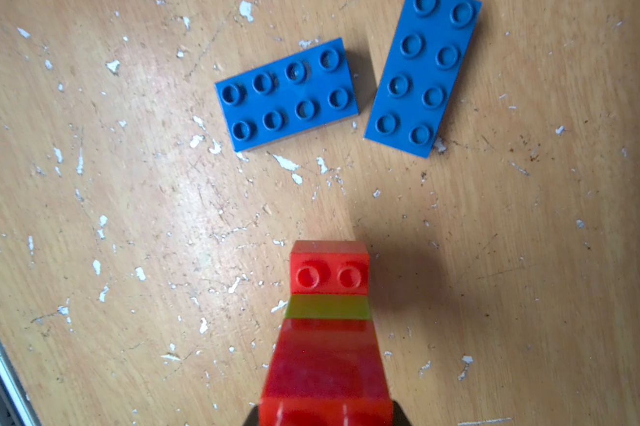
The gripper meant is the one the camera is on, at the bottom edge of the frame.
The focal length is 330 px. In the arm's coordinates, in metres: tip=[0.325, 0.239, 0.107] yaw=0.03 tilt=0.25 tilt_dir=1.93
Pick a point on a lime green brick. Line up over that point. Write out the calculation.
Lime green brick: at (327, 309)
Spot straight below the gripper: (317, 421)
Offset right in the picture: about 0.001 m
Offset up in the picture: about 0.020 m
Picture right, in the arm's axes = (cos(yaw), sin(yaw)) = (cos(0.03), sin(0.03)) = (1.000, 0.030)
Picture up, in the arm's axes = (-sin(yaw), cos(yaw)) = (-0.030, 1.000)
Move = offset right * picture right + offset up * picture up = 0.001 * (1.000, 0.030) + 0.020 * (-0.030, 1.000) = (0.000, 0.020) m
Target = tip + move = (0.325, 0.239) + (0.000, 0.020) = (0.325, 0.259) m
Length of the move = sqrt(0.000^2 + 0.020^2) = 0.02000 m
Lined up already (within 0.02 m)? 0.02000 >= 0.02, so no
